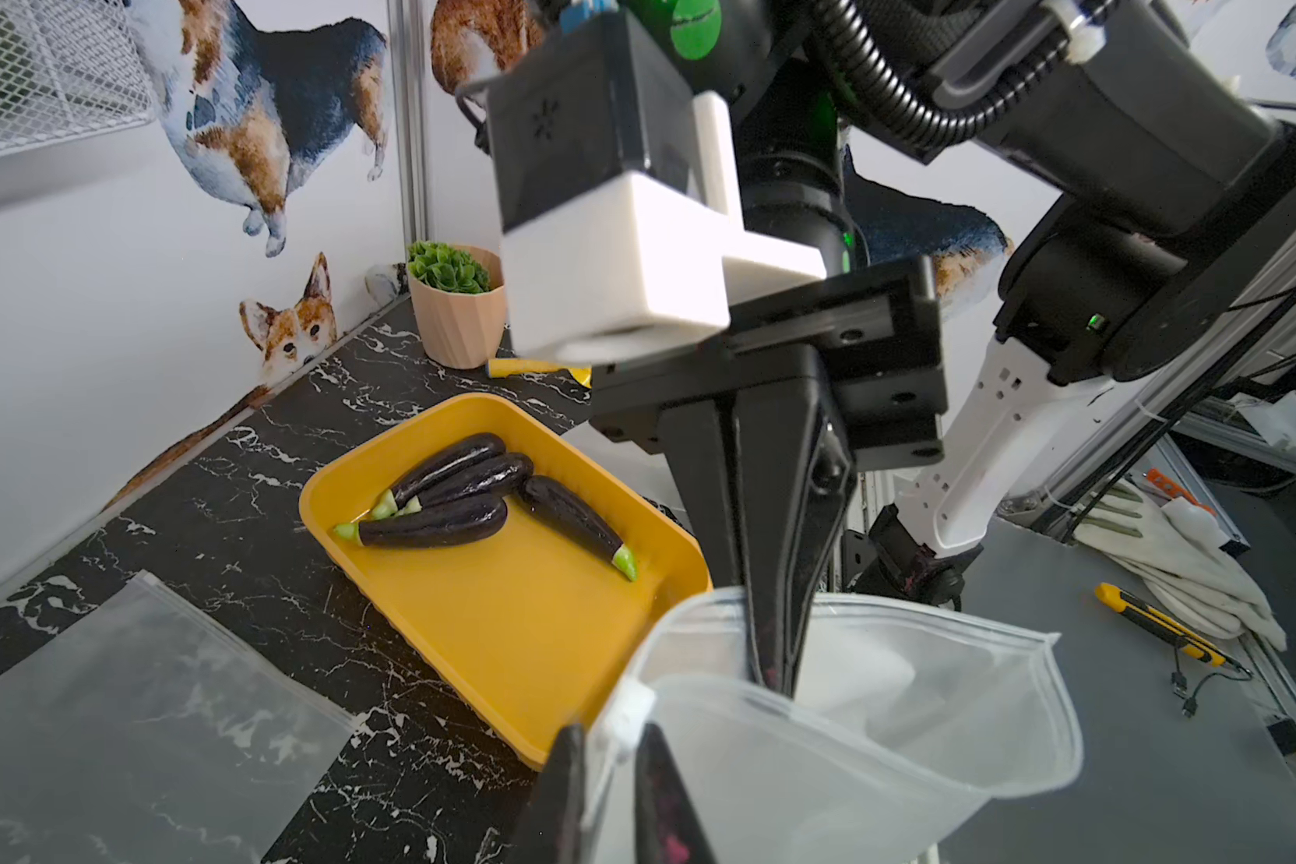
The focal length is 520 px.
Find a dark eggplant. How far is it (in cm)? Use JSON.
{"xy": [466, 520], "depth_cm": 51.8}
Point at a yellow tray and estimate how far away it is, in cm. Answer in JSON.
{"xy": [522, 618], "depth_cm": 49.8}
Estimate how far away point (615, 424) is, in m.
0.16
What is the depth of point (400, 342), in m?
0.76
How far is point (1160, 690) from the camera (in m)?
0.60
